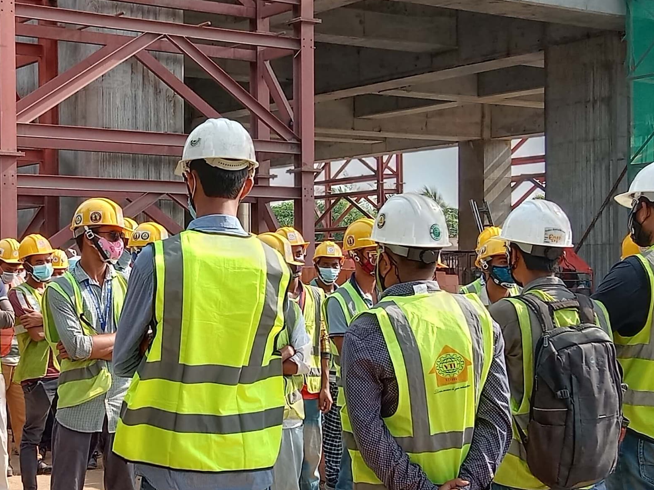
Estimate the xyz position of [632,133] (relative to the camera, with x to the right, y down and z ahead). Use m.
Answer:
(4.71, -1.73, 18.00)

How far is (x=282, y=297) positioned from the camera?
375 cm

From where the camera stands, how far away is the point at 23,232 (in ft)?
44.1

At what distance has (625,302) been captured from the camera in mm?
4481

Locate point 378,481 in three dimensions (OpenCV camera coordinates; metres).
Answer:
(0.17, 0.78, 3.62)

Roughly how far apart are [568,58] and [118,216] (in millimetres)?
14324

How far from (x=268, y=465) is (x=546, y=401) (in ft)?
3.17

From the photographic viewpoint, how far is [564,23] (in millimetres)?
18105

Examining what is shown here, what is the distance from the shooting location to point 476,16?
66.4 ft

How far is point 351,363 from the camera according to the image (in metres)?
3.61

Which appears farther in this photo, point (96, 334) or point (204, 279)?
point (96, 334)

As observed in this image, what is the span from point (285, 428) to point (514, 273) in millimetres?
1843

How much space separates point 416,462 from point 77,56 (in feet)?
29.0

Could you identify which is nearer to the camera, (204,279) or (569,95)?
(204,279)

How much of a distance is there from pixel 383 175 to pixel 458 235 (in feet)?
40.9

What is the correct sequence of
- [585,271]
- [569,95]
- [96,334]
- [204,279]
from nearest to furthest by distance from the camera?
[204,279]
[96,334]
[585,271]
[569,95]

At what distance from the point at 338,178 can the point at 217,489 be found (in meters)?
41.8

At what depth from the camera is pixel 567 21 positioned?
58.4 feet

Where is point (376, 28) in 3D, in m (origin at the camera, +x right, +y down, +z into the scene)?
(0.82, -3.75, 19.34)

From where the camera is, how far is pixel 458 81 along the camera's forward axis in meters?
26.0

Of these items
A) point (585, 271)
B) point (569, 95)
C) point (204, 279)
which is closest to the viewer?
point (204, 279)

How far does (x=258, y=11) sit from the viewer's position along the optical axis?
501 inches

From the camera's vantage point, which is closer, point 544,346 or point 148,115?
point 544,346
